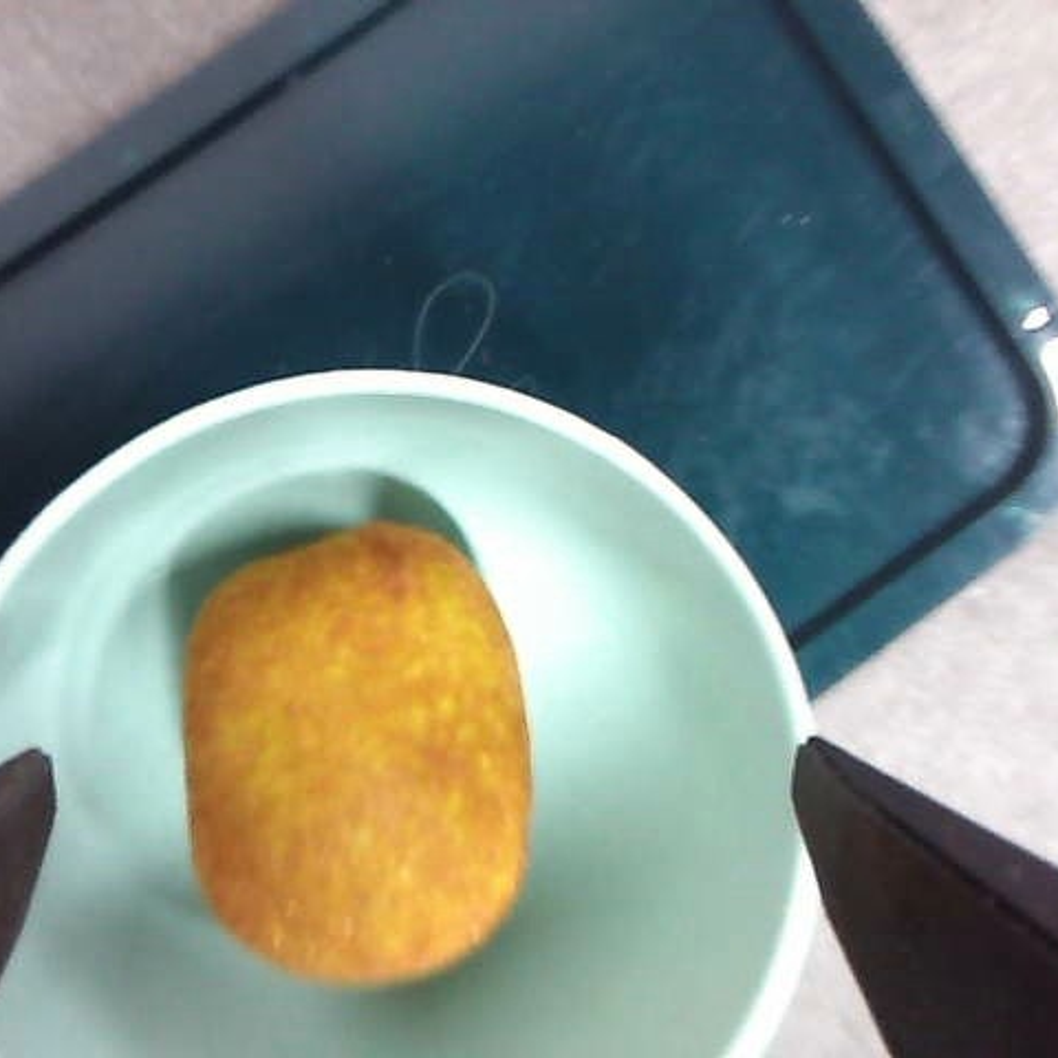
Query: How wide is the orange-brown fruit at <358, 752>, for grasping purposes? I need it in cm. Just the number.
Result: 5.4
Query: What's the depth of the mint-green bowl at <655, 664> in this frame? I need it in cm. Just the number.
Result: 16.9
